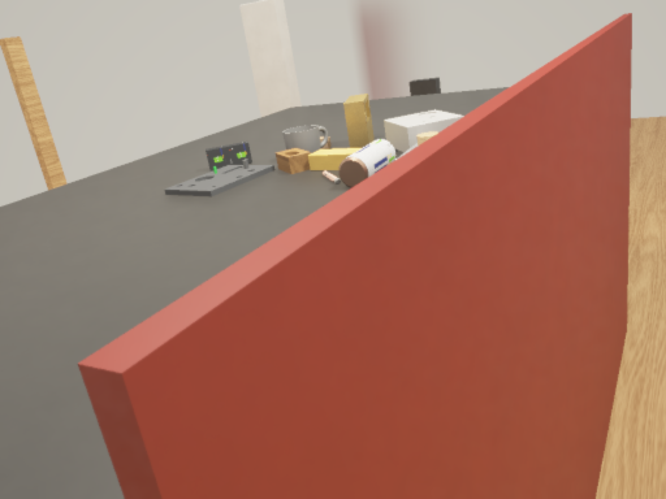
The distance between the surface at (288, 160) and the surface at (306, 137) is 0.108 meters.
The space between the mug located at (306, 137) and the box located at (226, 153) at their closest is 0.086 meters.
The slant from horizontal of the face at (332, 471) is 90°.
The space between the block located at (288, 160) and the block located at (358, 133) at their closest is 0.107 meters.
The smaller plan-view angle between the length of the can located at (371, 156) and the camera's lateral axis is 64°.
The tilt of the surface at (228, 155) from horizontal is 90°.
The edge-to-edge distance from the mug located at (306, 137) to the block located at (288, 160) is 0.018 meters.
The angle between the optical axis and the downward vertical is 70°.
